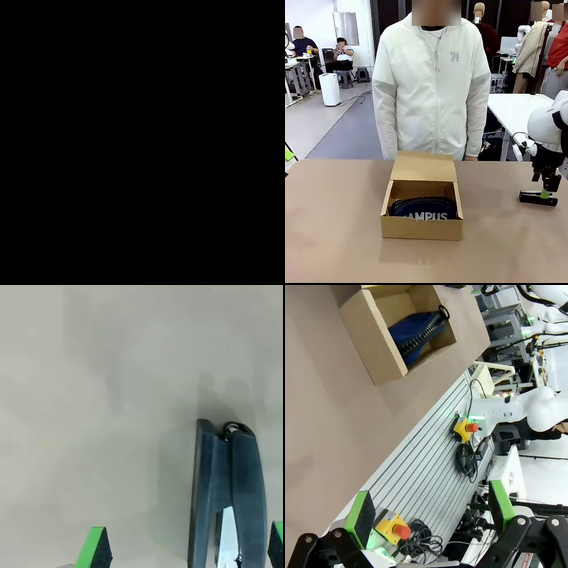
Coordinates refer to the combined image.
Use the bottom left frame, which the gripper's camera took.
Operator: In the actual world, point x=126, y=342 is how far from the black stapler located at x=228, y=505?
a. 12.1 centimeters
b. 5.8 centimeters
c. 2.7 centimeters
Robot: a
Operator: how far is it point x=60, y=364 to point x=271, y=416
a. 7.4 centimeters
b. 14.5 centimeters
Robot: b
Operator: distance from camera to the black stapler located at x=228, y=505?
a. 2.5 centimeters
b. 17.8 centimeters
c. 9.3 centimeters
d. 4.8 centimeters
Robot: b
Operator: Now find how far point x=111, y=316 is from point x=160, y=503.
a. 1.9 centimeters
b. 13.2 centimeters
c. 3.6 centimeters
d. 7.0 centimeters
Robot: b
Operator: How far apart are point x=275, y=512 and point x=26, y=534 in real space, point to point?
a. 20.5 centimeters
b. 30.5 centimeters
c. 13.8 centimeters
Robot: a
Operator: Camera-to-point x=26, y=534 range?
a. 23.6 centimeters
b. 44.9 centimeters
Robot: a
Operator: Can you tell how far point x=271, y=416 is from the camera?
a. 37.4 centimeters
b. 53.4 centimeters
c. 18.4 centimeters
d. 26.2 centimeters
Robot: c
